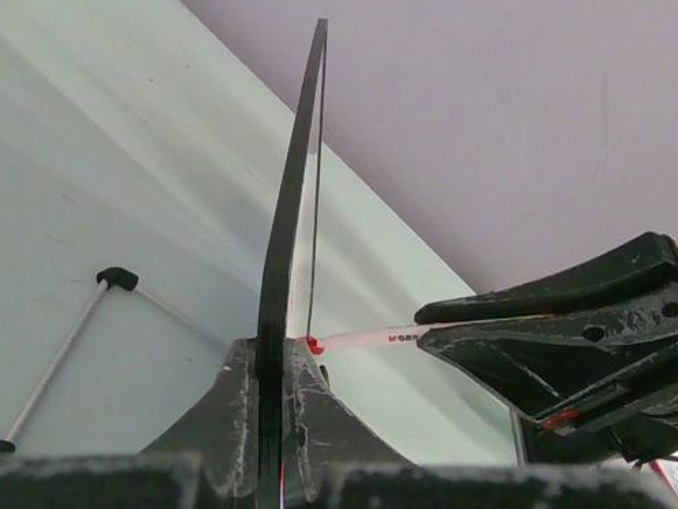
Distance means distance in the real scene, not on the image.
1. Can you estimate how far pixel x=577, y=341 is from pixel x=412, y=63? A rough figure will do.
59 centimeters.
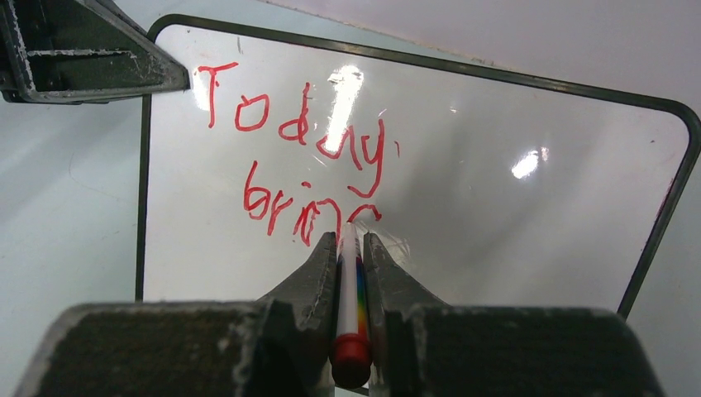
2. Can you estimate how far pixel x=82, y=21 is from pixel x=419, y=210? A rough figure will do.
21 centimeters.
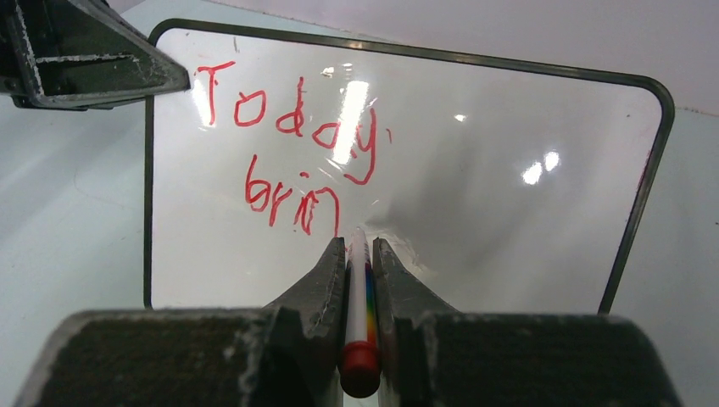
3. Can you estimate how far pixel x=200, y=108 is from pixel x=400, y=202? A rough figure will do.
14 centimeters.
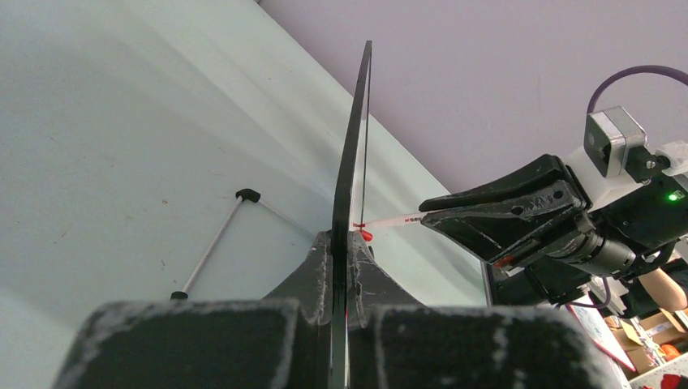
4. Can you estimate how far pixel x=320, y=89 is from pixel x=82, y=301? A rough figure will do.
57 centimeters.
